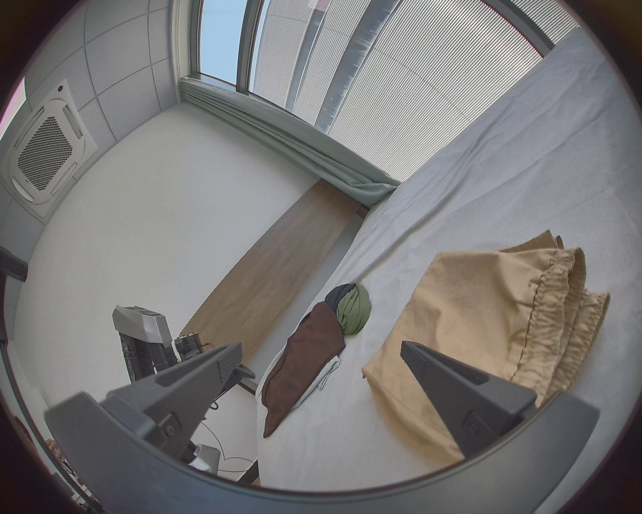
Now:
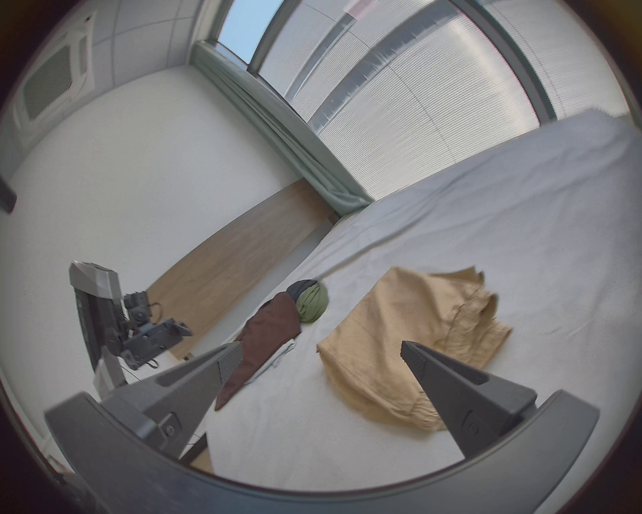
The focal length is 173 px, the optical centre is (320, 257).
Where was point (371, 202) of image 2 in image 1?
[397, 185]
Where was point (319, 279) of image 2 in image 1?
[357, 281]
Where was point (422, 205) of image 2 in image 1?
[454, 173]
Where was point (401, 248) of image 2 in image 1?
[445, 227]
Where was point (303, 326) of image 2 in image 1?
[347, 339]
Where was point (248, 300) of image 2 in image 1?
[290, 314]
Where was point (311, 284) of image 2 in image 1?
[350, 289]
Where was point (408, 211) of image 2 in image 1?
[441, 184]
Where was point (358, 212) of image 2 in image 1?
[386, 199]
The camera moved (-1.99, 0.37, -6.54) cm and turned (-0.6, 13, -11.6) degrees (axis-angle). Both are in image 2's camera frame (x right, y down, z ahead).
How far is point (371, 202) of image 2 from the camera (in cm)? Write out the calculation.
In image 1: (397, 185)
Lens distortion: too large to triangulate
Estimated depth ~ 122.0 cm
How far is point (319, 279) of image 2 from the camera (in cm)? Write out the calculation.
In image 1: (357, 281)
Lens distortion: small
Without the rotation = (357, 281) rotated by (0.6, -13, 11.6) degrees = (312, 282)
Disparity in x = 312 - 319 = -7 px, too small to triangulate
Estimated depth ~ 67.0 cm
